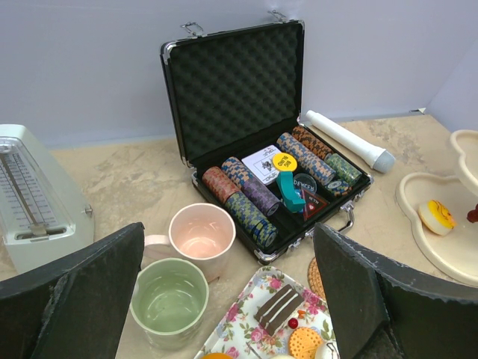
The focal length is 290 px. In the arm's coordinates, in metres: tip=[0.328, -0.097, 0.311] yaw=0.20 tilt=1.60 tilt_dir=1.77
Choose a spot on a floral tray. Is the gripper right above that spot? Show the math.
Floral tray: at (237, 333)
Spot straight below the gripper: below the image
Offset right in the image ≈ 0.040 m
Offset up in the image ≈ 0.034 m
Image right, in the arm's axes = (cos(yaw), sin(yaw)) = (cos(0.20), sin(0.20)) = (0.980, 0.199)
Image up, in the arm's axes = (-sin(yaw), cos(yaw)) = (-0.199, 0.980)
Move = offset right × image right + offset up × image up = 0.040 × (0.980, 0.199) + 0.034 × (-0.199, 0.980) = (0.032, 0.041) m
New position = tip + move = (0.328, -0.097) + (0.032, 0.041) = (0.360, -0.056) m
Distance to move = √(0.032² + 0.041²) = 0.052 m
Lined up (within 0.02 m)? 0.052 ≥ 0.02, so no
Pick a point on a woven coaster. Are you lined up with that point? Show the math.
Woven coaster: at (312, 273)
Spot straight below the gripper: below the image
Offset right in the image ≈ 0.157 m
Offset up in the image ≈ 0.123 m
Image right, in the arm's axes = (cos(yaw), sin(yaw)) = (cos(0.20), sin(0.20)) = (0.980, 0.199)
Image up, in the arm's axes = (-sin(yaw), cos(yaw)) = (-0.199, 0.980)
Move = offset right × image right + offset up × image up = 0.157 × (0.980, 0.199) + 0.123 × (-0.199, 0.980) = (0.129, 0.152) m
New position = tip + move = (0.328, -0.097) + (0.129, 0.152) = (0.457, 0.055) m
Distance to move = √(0.129² + 0.152²) = 0.199 m
Lined up (within 0.02 m)? 0.199 ≥ 0.02, so no
